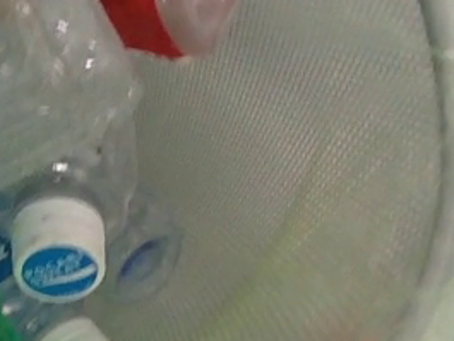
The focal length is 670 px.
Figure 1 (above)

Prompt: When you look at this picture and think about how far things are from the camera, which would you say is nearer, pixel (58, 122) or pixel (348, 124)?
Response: pixel (58, 122)

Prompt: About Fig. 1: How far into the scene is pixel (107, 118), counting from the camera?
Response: about 0.195 m

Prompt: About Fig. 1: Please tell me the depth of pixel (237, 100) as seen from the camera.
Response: about 0.290 m

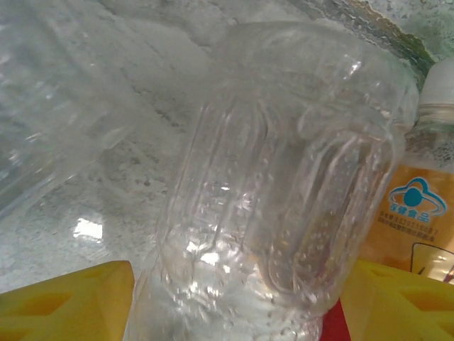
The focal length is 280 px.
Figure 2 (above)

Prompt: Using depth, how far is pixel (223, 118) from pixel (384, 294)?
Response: about 0.081 m

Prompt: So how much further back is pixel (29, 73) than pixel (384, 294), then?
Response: about 0.032 m

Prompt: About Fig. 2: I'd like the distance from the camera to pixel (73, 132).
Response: about 0.105 m

